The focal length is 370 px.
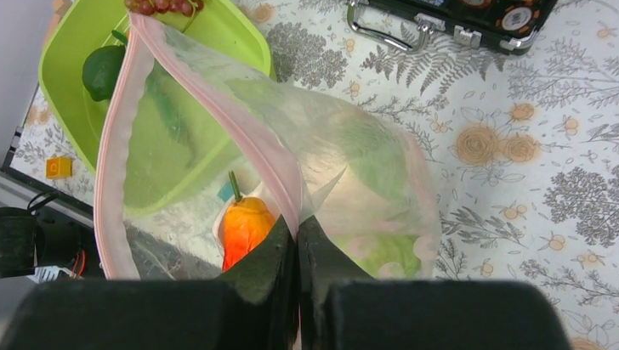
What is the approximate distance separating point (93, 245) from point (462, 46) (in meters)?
0.570

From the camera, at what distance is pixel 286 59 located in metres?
0.488

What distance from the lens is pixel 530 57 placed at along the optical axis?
39.0cm

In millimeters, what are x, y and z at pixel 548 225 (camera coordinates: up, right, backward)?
(-49, 233, -363)

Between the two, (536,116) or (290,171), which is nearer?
(290,171)

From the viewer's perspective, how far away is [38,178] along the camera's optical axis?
24.21 inches

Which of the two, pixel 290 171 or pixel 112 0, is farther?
pixel 112 0

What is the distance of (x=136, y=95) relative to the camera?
183 millimetres

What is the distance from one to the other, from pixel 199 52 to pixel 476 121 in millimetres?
324

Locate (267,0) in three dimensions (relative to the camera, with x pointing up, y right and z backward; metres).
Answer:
(0.246, -0.060, -0.511)

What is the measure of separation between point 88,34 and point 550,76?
63.4cm

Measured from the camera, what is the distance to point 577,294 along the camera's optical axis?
0.348 meters

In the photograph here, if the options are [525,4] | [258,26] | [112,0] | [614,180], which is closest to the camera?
[614,180]

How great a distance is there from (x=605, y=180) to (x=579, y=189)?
0.076 ft

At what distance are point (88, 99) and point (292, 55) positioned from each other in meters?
0.343

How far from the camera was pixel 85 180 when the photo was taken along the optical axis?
22.71 inches

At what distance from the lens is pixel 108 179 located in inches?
7.48

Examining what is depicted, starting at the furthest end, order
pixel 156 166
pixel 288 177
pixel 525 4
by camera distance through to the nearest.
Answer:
pixel 525 4
pixel 156 166
pixel 288 177

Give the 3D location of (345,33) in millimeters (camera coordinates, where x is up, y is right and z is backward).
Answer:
(179, 45, -464)

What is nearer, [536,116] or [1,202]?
[536,116]

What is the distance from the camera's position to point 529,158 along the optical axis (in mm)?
377

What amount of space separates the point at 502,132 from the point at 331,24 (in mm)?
245

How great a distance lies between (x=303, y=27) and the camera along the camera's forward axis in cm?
48.6
